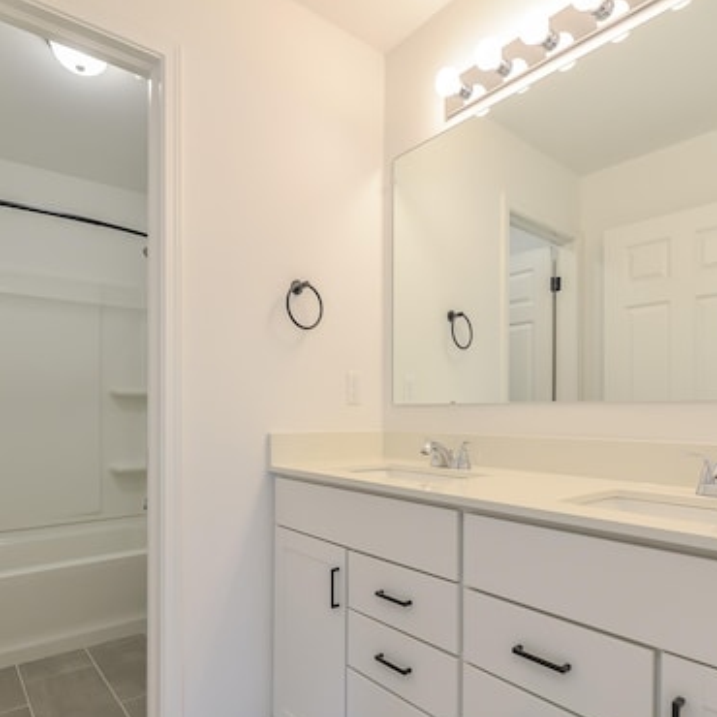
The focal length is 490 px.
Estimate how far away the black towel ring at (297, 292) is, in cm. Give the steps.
Endpoints: (305, 279), (305, 331)
Physical size ≈ 17.5 cm
Apparent size = 331 − 279 = 52 px
Depth = focal length × physical size / apparent size = 490 × 17.5 / 52 = 164.9 cm
